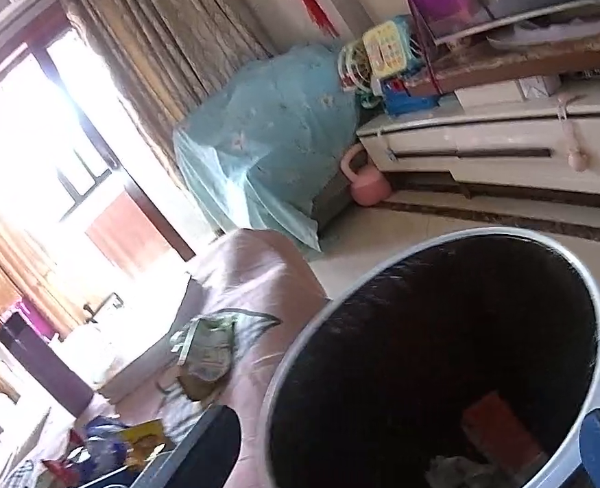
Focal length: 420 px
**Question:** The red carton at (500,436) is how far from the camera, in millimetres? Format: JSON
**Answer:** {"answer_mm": 262}

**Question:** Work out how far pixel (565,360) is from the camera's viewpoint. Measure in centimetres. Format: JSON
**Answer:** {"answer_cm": 21.3}

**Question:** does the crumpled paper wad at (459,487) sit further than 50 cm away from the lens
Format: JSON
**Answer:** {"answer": false}

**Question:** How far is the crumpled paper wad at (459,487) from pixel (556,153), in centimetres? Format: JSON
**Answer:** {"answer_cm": 91.5}

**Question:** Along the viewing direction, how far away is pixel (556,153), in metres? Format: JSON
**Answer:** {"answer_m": 0.870}

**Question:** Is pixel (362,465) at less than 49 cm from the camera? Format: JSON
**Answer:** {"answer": true}

